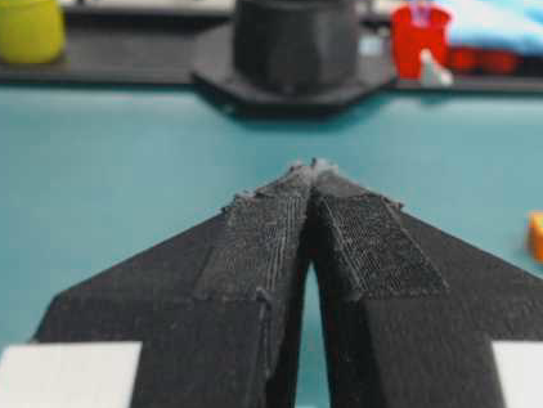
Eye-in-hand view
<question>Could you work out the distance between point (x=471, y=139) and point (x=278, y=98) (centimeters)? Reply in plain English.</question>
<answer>The estimated distance from point (x=278, y=98) to point (x=471, y=139) is 13.6 centimeters.</answer>
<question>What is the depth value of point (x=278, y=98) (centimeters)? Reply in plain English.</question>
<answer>In camera coordinates, point (x=278, y=98) has a depth of 56.6 centimeters.</answer>
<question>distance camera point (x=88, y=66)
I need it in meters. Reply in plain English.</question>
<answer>The range from the camera to point (x=88, y=66) is 0.644 meters.</answer>
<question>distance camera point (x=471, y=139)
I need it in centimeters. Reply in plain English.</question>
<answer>From the viewpoint of this photo, point (x=471, y=139) is 55.9 centimeters away.</answer>
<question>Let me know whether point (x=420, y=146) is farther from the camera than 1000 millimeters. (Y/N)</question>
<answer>N.</answer>
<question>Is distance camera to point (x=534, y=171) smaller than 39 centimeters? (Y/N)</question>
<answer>N.</answer>
